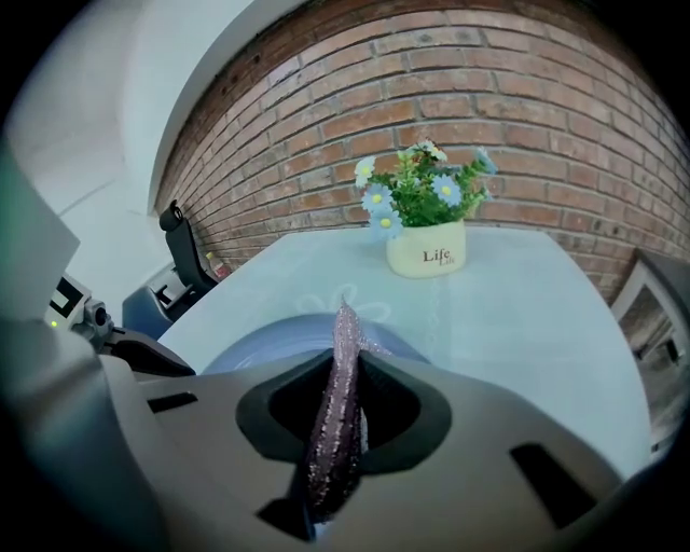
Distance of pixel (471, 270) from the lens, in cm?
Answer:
I'd estimate 21.5 cm.
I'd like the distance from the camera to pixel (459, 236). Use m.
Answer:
Roughly 0.196 m from the viewpoint.
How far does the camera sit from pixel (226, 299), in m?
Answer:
The camera is 0.308 m from pixel (226, 299).
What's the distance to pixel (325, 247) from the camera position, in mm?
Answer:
402 mm, roughly.
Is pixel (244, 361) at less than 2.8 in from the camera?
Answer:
no
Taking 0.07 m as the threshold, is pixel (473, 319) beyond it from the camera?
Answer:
yes
